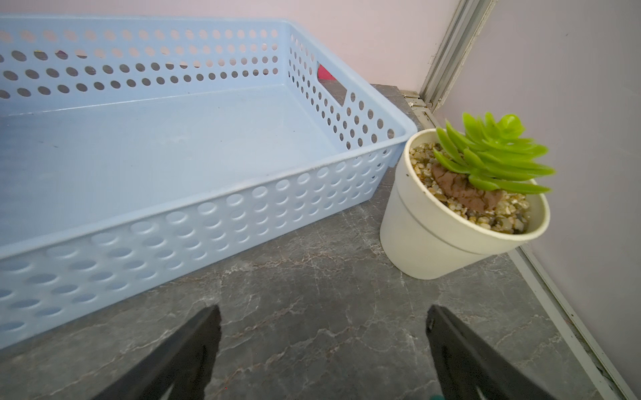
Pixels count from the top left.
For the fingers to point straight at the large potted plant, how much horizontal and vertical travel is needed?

right 9.4 cm, up 1.7 cm

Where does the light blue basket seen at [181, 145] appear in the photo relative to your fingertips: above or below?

above

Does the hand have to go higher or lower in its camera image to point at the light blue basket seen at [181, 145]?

up

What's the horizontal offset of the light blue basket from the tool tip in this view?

left 15.4 cm

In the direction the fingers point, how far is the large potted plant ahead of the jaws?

6.5 cm

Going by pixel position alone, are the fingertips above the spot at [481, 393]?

yes

